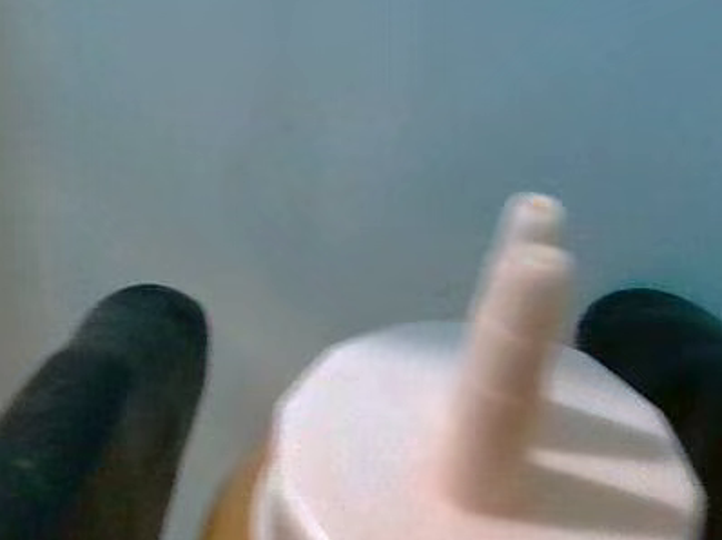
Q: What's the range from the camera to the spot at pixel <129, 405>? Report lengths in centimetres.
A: 6.7 centimetres
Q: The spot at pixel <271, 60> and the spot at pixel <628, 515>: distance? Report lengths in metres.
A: 0.085 metres
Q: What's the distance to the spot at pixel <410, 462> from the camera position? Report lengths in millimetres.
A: 63 millimetres
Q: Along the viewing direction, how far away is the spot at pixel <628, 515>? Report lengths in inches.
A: 2.4 inches
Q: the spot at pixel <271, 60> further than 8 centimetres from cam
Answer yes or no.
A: Yes
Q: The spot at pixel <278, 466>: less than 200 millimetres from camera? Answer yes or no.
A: Yes
